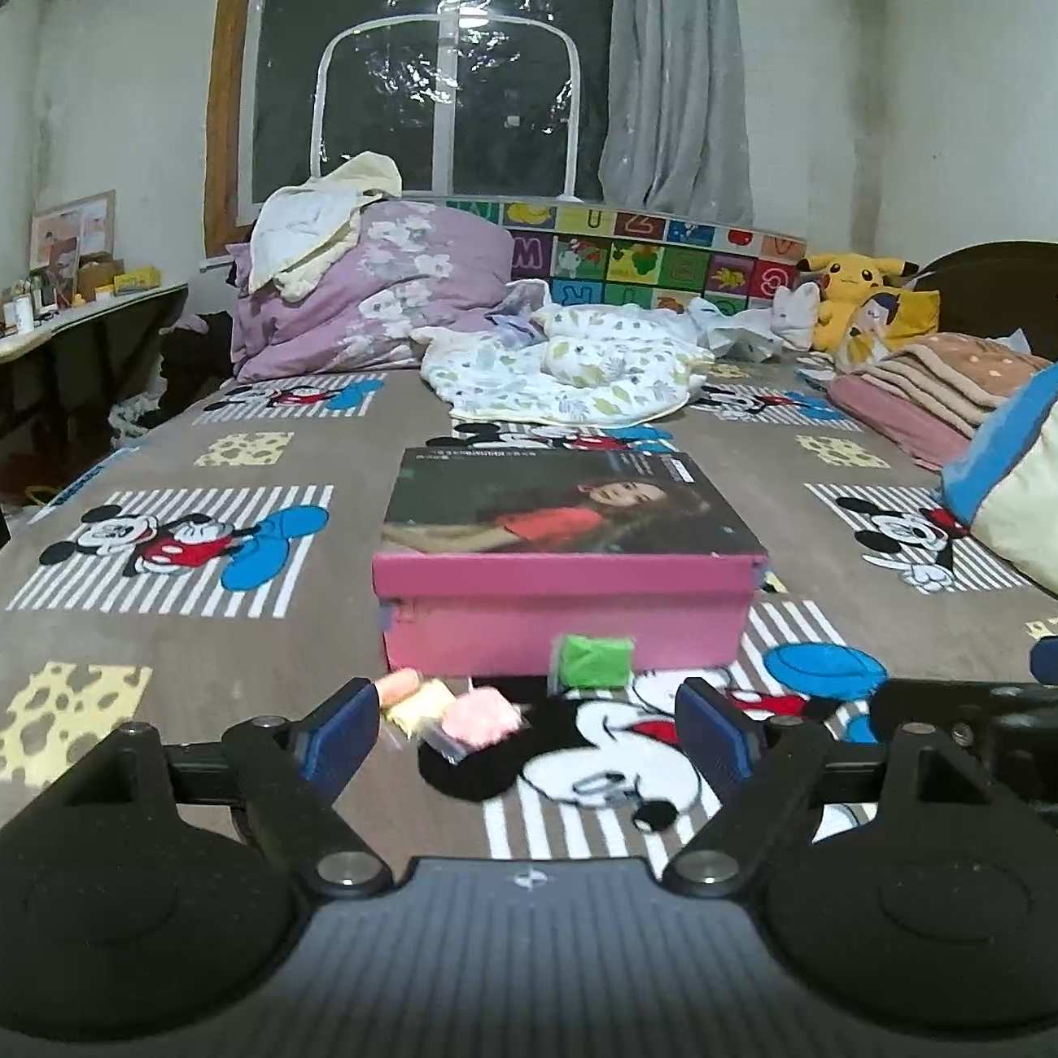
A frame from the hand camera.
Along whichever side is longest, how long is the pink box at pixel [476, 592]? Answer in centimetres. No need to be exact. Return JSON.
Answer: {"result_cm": 28}
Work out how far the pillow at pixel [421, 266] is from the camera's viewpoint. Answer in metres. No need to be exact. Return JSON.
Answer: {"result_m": 1.31}
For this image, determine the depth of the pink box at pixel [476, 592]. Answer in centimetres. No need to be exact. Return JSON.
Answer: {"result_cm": 41}
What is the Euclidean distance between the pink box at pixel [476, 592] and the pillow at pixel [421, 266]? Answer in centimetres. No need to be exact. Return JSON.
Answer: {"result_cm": 114}
